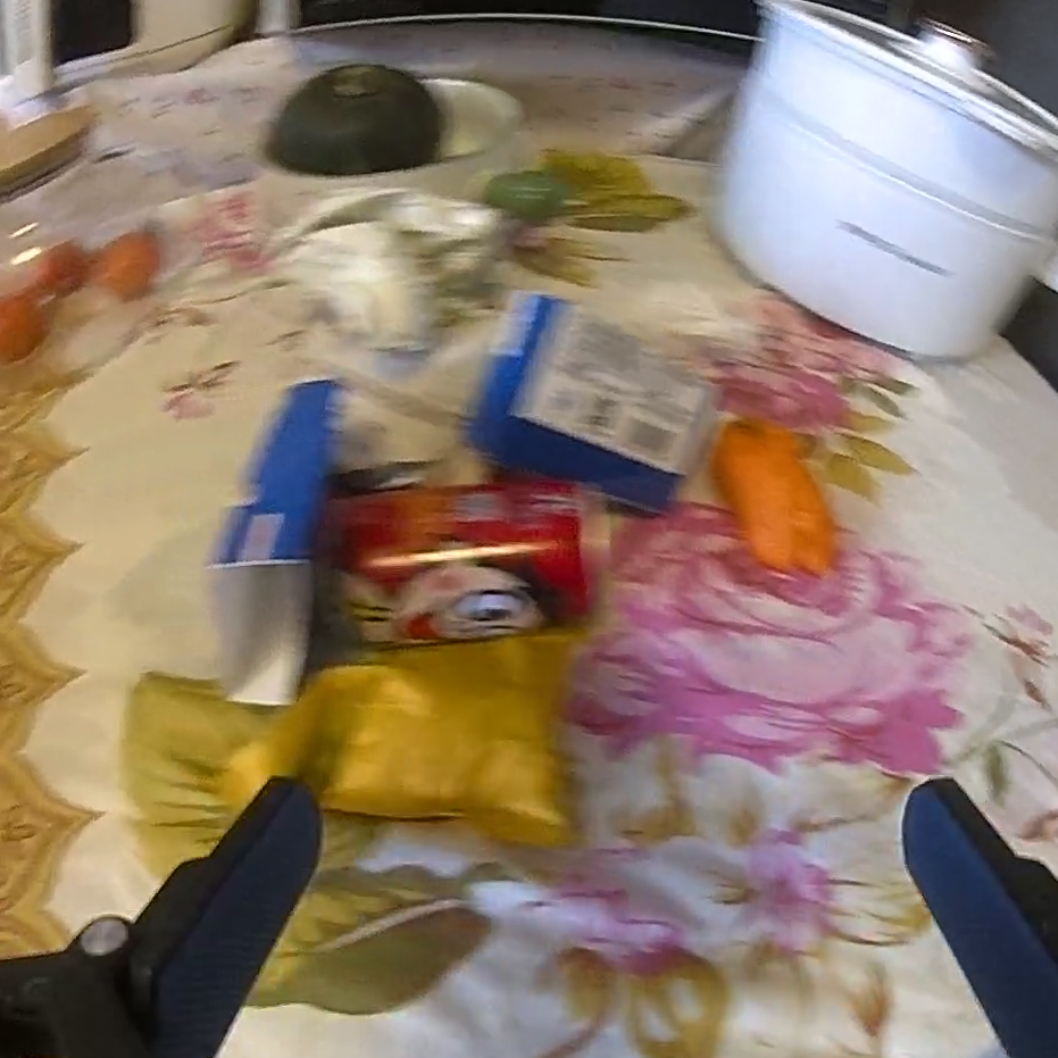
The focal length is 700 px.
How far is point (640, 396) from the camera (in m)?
0.242
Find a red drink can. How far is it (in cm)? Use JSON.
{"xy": [465, 555], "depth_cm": 20.6}
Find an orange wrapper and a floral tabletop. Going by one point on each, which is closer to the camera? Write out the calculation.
Orange wrapper: at (771, 493), depth ≈ 27.7 cm
Floral tabletop: at (809, 952), depth ≈ 20.2 cm
Depths: 20.2 < 27.7
Closer to the camera: floral tabletop
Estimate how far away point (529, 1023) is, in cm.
18.0
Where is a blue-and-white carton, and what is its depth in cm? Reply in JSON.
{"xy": [278, 546], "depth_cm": 15.2}
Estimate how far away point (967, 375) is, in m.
0.404
